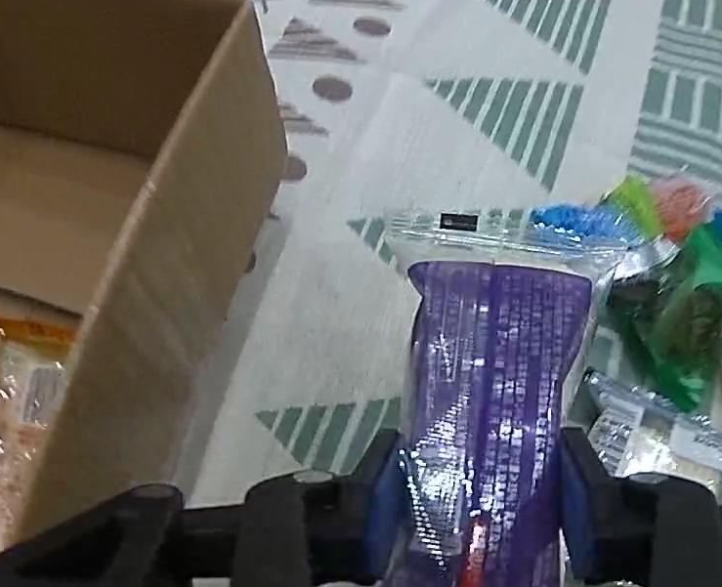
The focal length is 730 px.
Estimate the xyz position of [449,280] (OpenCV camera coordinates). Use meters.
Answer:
(0.019, -0.003, 0.156)

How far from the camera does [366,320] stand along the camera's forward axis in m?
0.258

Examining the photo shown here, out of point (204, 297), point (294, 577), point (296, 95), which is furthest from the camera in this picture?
point (296, 95)

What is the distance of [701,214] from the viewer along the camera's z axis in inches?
10.54

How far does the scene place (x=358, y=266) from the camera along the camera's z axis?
26.9 cm

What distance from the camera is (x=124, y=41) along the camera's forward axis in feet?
0.705

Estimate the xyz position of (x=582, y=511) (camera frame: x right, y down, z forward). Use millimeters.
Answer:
(33, 34, 104)

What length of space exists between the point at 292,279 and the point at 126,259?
0.374 feet

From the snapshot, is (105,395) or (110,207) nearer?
(105,395)

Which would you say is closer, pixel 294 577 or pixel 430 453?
pixel 294 577

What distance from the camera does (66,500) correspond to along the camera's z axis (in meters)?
0.144

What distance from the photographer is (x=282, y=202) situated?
0.281m

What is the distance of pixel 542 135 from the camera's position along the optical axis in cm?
30.4

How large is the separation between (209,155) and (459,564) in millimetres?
118

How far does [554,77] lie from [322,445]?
0.667 ft

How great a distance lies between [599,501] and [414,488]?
40 millimetres

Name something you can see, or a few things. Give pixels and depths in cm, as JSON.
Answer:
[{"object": "open cardboard box", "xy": [177, 246], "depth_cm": 17.9}, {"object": "white packet", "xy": [658, 435], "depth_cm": 21.5}, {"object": "long purple snack packet", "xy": [490, 390], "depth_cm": 14.1}]

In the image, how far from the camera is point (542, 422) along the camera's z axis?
0.449 feet
